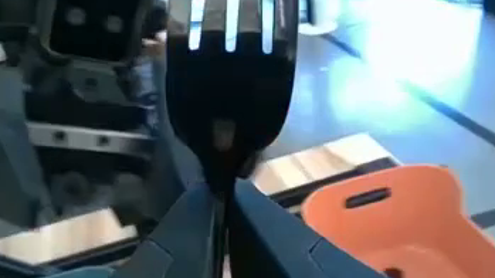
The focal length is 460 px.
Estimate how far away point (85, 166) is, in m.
0.217
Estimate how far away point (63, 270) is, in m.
0.681
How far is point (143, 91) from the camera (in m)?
0.227
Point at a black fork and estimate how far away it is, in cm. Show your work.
Position in the image: (230, 85)
Opposite edges: (168, 38), (297, 38)
Size in pixels = 297 - 168 = 129 px
True size ≈ 2.6 cm
Depth = focal length · true size / size in pixels = 460 · 2.6 / 129 = 9.3 cm
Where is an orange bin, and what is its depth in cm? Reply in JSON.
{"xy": [390, 214], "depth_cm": 56.9}
